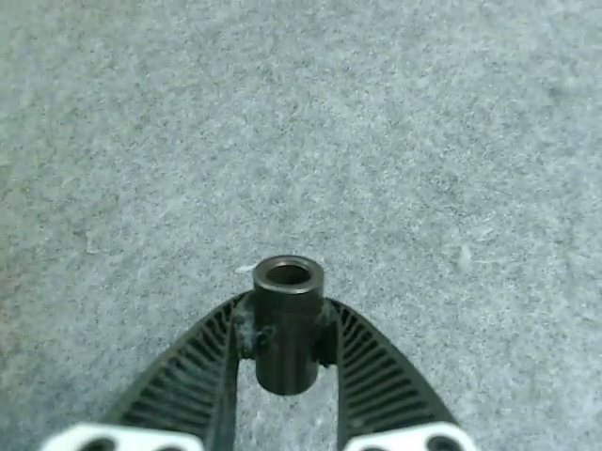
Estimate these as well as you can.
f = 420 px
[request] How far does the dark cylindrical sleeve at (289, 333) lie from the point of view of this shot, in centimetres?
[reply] Somewhere near 11.0 centimeters.
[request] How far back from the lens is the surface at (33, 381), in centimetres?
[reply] Estimated at 20.9 centimeters.
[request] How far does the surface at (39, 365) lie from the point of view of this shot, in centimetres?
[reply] Close to 21.1 centimeters.
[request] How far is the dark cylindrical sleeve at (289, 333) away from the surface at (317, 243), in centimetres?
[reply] It comes to 11.7 centimeters.
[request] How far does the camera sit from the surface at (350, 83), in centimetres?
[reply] About 26.8 centimeters from the camera.
